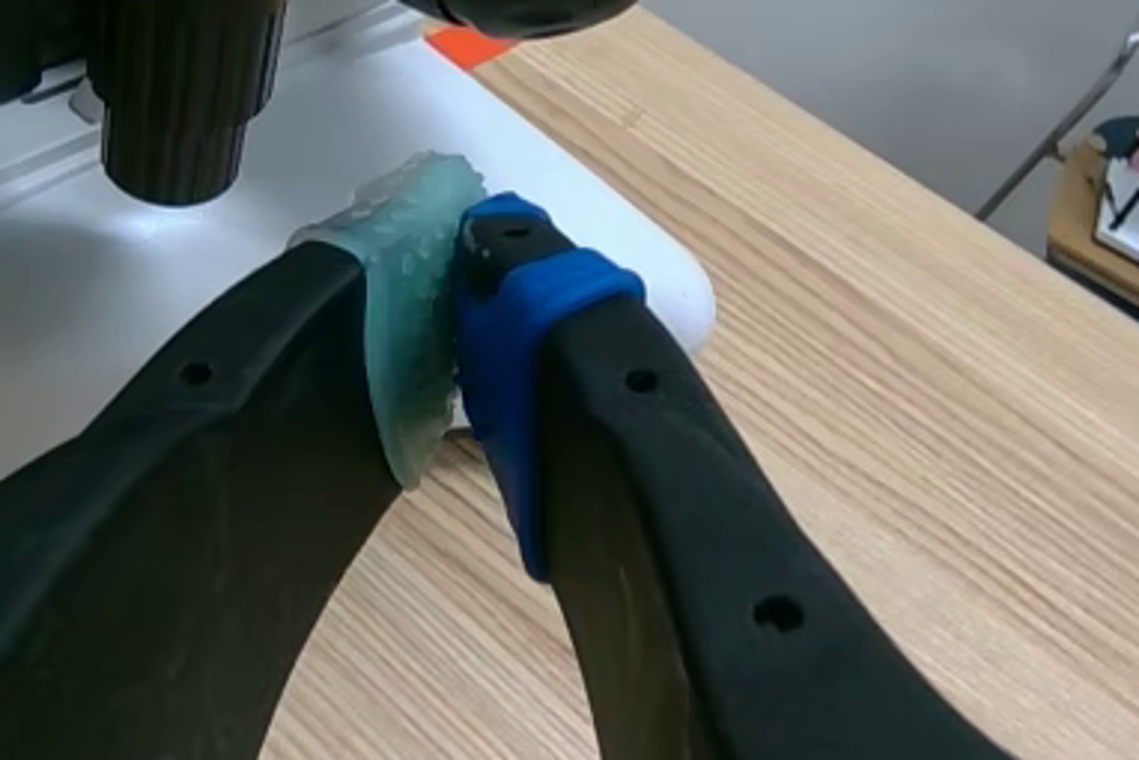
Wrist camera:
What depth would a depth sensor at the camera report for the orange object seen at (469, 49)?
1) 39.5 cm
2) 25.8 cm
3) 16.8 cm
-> 1) 39.5 cm
